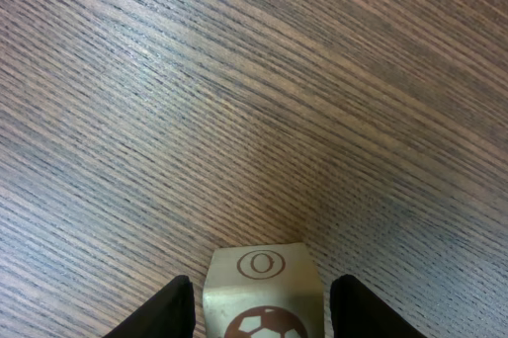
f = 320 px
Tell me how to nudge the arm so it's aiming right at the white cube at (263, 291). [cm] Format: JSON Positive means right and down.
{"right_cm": 0.0, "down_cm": -1.3}

